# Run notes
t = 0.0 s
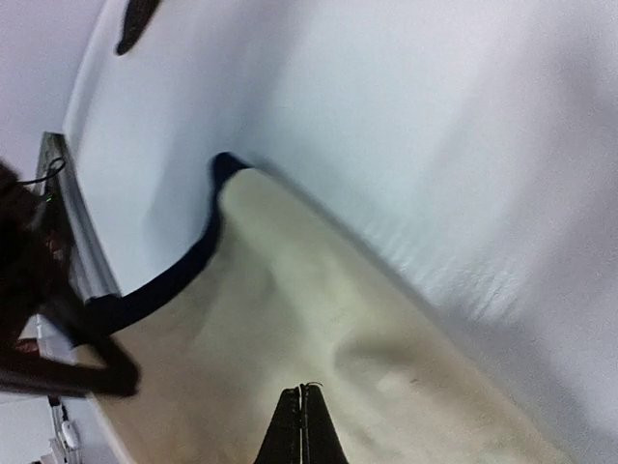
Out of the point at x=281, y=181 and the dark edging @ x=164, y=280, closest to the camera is the point at x=281, y=181.
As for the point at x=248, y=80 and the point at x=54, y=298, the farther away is the point at x=248, y=80.
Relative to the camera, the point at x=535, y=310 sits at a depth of 0.079m.
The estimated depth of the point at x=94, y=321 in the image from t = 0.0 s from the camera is 0.127m.
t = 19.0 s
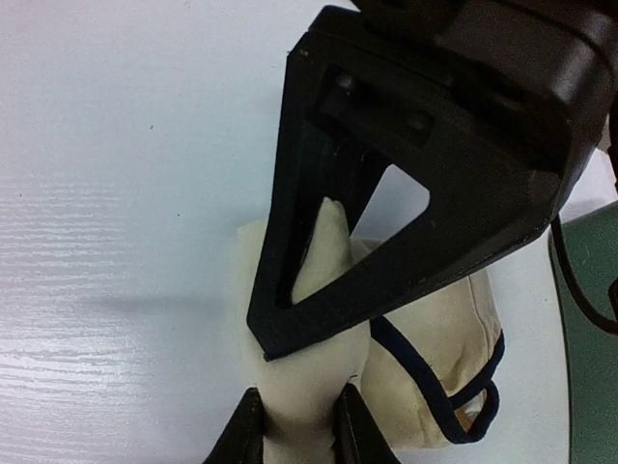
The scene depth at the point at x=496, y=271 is 0.171m.
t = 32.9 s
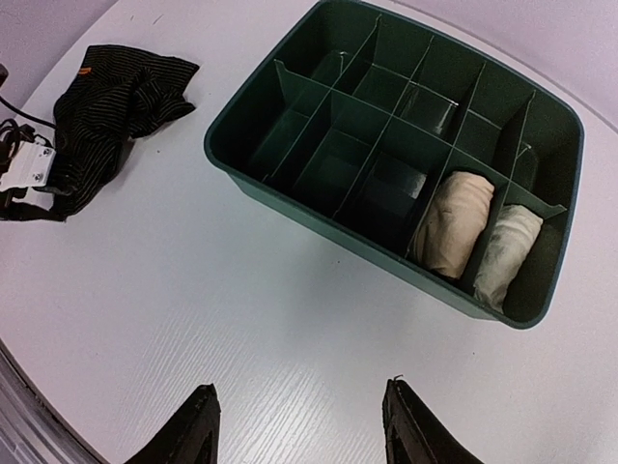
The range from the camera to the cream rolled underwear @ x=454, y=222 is 0.257m.
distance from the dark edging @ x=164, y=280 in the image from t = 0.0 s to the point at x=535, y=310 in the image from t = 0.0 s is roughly 0.165m
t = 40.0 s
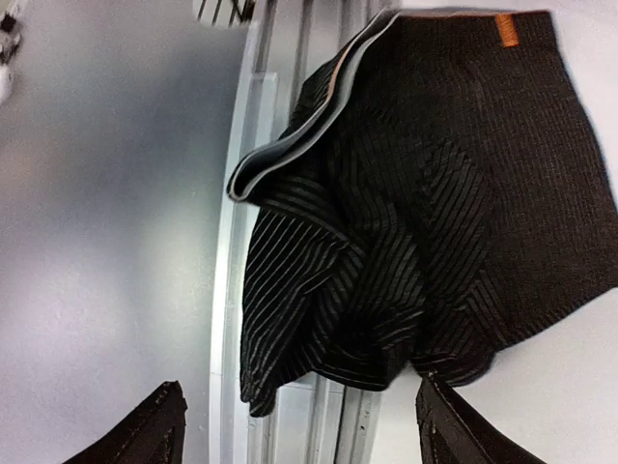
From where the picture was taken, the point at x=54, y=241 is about 0.238m away.
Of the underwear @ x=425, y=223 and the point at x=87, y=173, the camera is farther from the point at x=87, y=173.
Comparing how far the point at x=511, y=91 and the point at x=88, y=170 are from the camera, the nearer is the point at x=511, y=91.
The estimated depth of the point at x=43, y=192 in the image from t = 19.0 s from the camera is 0.092m.
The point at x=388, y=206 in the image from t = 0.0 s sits 0.110m from the camera.
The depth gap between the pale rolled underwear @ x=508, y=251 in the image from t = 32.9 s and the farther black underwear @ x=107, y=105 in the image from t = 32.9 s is 0.065m.
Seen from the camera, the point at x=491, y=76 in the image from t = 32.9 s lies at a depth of 0.277m.
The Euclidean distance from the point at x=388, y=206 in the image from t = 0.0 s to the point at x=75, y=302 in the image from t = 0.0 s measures 0.136m.
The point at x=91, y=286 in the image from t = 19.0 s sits 0.092m from the camera.
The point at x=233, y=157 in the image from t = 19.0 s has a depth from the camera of 0.124m.
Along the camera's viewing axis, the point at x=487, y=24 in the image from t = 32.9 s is 0.361m out.
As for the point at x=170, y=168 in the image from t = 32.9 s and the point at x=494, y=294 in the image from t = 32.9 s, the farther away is the point at x=170, y=168 in the image from t = 32.9 s.
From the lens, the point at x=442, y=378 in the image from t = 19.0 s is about 0.120m away.
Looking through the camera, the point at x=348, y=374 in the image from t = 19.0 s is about 0.089m away.
